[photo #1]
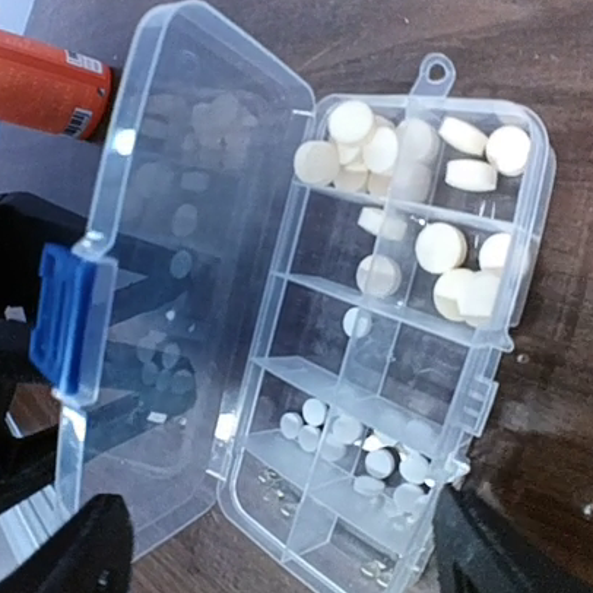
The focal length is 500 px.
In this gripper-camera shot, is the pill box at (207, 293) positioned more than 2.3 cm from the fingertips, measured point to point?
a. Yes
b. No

a.

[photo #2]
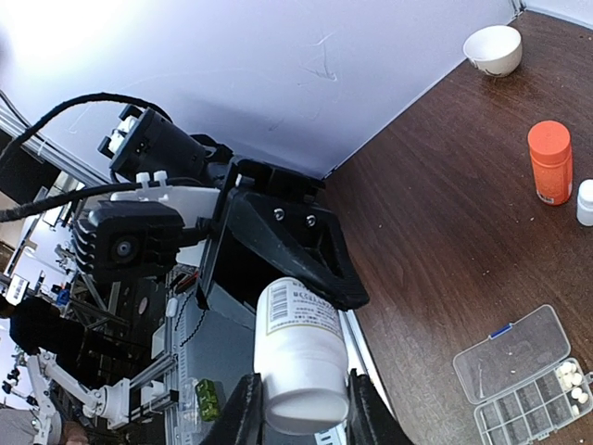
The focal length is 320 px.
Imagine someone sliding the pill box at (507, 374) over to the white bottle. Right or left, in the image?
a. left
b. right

a.

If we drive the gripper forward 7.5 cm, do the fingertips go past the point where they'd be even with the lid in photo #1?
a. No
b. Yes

b.

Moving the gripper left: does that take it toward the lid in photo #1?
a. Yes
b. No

a.

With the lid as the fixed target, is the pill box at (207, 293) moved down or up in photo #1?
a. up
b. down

a.

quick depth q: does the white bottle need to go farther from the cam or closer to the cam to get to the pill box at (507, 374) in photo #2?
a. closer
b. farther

b.

